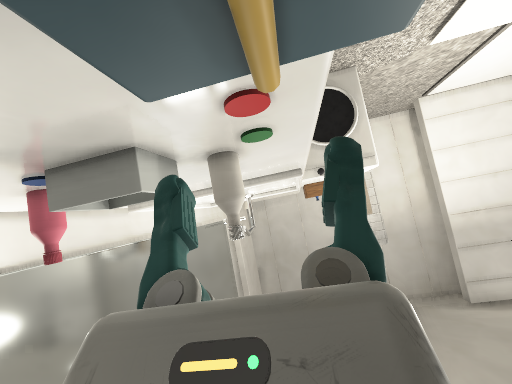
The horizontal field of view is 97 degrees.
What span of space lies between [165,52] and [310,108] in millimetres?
258

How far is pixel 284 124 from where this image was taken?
1.217 ft

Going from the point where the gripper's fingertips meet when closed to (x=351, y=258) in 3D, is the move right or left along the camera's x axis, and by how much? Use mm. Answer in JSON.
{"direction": "right", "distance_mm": 28}

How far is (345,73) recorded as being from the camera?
1840 millimetres

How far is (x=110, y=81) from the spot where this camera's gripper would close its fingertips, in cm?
16.2

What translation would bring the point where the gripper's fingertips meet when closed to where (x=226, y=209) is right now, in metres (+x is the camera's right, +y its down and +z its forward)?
(-0.059, 0.046, 0.334)

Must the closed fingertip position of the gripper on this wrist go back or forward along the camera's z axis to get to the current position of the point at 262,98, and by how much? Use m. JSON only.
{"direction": "forward", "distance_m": 0.135}

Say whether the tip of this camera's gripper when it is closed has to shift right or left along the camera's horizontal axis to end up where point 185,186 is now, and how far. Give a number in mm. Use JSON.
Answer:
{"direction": "left", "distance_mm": 36}

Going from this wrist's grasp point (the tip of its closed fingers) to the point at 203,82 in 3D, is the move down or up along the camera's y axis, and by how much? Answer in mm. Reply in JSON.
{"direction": "up", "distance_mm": 54}

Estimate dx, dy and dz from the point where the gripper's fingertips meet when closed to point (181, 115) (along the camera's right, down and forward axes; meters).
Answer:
(-0.089, -0.082, 0.151)

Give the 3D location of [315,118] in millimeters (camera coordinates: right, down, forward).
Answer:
(99, -122, 376)

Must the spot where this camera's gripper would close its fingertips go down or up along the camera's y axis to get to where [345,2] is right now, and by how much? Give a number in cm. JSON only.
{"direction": "up", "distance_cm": 7.0}

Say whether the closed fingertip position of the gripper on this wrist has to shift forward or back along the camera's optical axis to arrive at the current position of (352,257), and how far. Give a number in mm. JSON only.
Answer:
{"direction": "back", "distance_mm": 58}

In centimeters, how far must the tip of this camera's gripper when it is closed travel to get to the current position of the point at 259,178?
77.9

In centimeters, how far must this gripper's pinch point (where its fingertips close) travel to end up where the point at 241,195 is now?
33.6

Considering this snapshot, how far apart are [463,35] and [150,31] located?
2.444 m

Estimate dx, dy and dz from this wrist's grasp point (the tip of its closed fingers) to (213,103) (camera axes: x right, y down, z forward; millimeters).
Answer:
(-48, -91, 137)

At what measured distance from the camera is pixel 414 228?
3.147 metres

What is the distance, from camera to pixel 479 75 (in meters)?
2.455

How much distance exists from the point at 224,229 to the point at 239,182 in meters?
2.129
